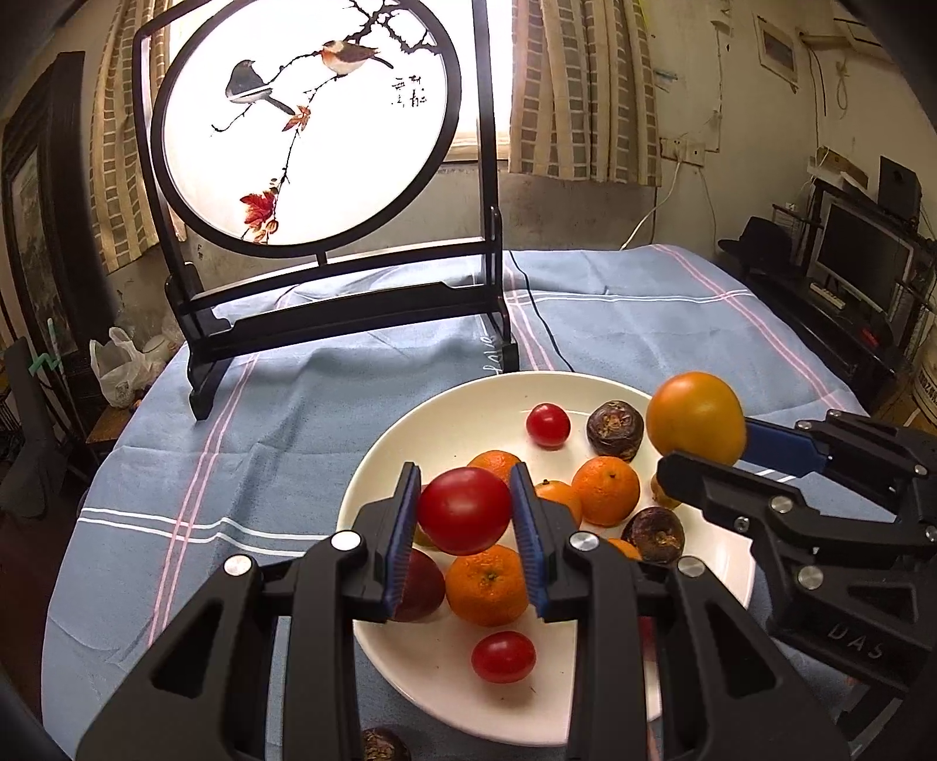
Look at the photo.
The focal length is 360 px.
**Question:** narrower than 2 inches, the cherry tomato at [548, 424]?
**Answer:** yes

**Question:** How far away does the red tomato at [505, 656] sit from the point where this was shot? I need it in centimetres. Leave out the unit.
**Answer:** 13.0

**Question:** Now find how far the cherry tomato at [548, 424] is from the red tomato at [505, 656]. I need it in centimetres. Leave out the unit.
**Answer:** 15.6

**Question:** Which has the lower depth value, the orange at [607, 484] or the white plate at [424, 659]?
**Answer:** white plate

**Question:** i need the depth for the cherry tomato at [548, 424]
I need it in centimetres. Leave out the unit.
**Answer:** 24.5

